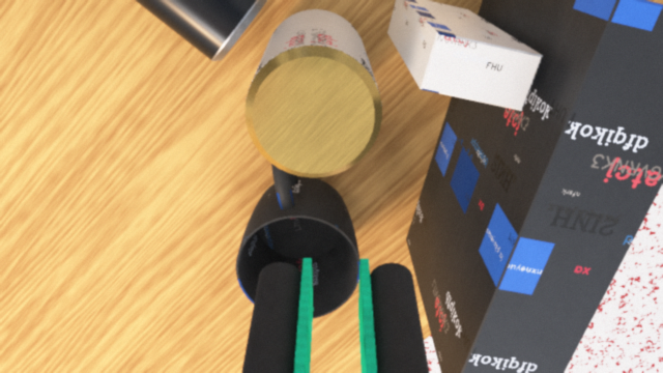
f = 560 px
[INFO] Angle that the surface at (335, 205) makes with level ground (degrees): 86
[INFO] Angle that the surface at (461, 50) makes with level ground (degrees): 0
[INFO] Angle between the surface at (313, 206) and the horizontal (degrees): 88
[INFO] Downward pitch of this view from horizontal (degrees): 64
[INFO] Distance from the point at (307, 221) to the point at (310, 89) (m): 0.18
